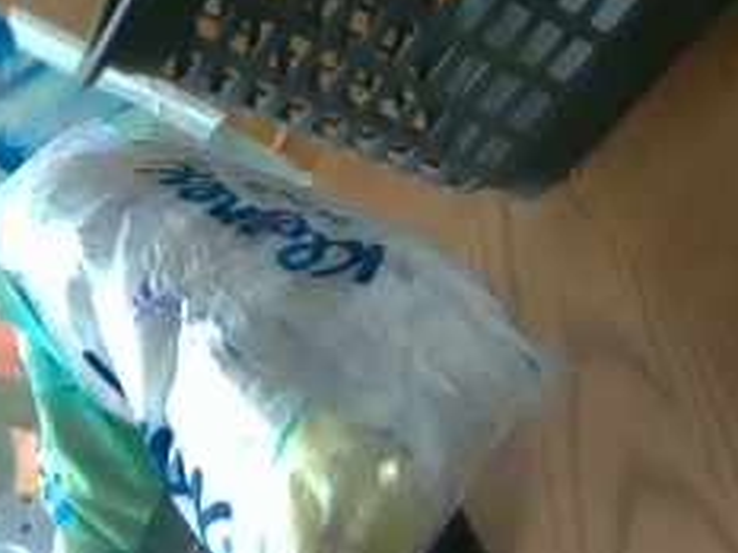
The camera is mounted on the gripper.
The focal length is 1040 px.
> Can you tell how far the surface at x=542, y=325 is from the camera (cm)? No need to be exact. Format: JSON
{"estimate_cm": 59}
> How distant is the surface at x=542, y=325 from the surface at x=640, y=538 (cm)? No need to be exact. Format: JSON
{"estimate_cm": 15}
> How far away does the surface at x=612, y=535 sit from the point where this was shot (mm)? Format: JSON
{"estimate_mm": 475}
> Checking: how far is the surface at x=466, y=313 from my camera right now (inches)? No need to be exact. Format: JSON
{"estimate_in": 3}
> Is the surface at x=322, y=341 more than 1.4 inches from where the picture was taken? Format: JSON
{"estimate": true}
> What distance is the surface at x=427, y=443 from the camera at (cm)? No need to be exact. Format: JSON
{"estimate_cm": 8}
